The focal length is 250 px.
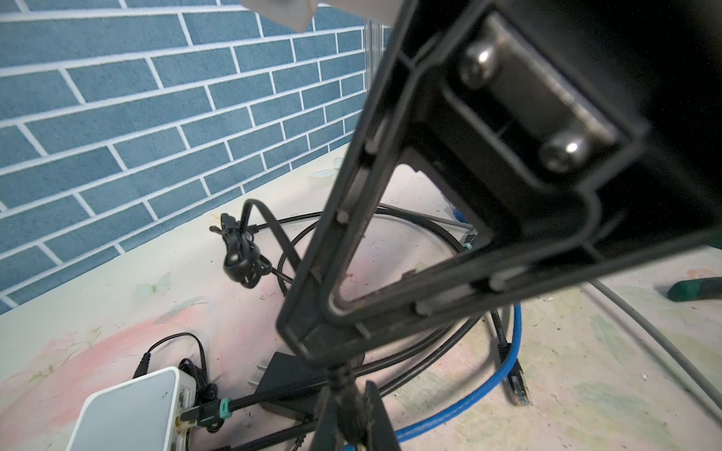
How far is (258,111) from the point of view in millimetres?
485

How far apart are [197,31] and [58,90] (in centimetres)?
18.8

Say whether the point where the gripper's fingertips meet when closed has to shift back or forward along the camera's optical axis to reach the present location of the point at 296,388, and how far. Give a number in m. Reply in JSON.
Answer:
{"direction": "forward", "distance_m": 0.087}

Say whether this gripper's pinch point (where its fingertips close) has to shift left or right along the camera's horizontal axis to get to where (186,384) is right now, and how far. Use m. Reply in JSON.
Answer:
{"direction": "left", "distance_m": 0.124}

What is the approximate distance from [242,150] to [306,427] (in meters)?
0.465

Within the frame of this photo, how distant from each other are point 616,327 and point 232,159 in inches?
22.65

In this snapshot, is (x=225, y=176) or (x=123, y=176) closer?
(x=123, y=176)

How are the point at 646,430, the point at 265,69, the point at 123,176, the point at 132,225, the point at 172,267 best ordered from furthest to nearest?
1. the point at 265,69
2. the point at 132,225
3. the point at 123,176
4. the point at 172,267
5. the point at 646,430

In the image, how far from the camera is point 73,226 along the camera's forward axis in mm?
352

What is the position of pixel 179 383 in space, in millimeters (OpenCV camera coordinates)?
(-126, 93, 186)

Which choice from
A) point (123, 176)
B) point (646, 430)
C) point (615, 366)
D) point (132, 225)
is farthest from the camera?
point (132, 225)

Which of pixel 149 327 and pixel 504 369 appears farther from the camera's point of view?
pixel 149 327

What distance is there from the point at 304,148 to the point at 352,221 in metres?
0.585

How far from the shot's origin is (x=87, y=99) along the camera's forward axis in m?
0.320

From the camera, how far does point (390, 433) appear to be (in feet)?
0.224

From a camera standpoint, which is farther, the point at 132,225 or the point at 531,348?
the point at 132,225

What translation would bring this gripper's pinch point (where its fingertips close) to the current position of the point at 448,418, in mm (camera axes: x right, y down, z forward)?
(64, 52, 68)

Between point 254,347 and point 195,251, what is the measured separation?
0.197m

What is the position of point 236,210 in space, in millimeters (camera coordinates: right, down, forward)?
(-201, -59, 443)

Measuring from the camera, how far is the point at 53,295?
326mm

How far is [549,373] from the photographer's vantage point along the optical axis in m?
0.204

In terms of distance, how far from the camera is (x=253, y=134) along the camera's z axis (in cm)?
49.3

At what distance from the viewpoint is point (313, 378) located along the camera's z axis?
18.5cm

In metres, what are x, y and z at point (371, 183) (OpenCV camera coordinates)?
(0.004, -0.013, 0.055)

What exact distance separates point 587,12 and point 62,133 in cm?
49.4

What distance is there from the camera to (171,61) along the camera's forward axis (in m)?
0.367

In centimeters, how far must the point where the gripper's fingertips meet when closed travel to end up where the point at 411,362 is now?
14.3
